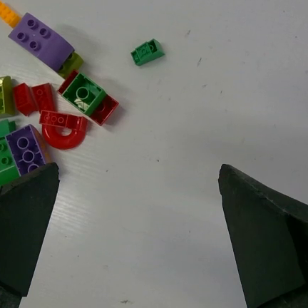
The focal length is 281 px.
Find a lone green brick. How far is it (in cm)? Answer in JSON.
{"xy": [148, 51], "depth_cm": 31.1}
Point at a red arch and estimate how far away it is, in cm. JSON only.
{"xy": [64, 129], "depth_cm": 32.0}
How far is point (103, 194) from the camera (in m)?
0.31
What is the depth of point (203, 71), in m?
0.32
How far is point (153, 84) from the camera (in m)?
0.32
